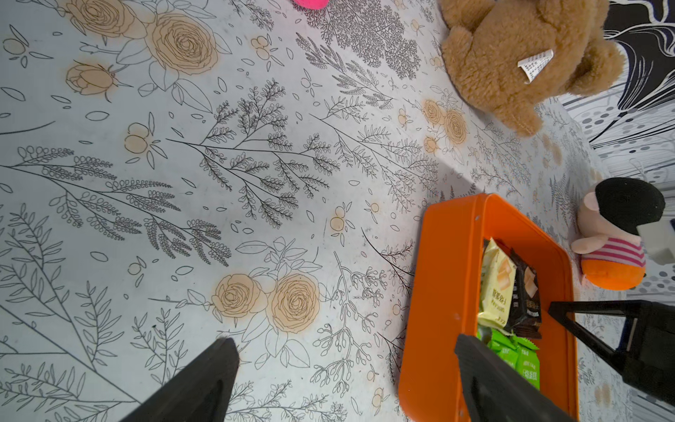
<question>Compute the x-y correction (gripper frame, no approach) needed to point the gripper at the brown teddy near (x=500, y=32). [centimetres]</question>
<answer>right: 16.6 centimetres, then up: 13.3 centimetres</answer>
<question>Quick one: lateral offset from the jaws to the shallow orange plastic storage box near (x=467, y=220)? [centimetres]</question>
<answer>right: 10.9 centimetres</answer>
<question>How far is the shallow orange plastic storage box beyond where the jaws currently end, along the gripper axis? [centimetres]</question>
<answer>11.6 centimetres</answer>
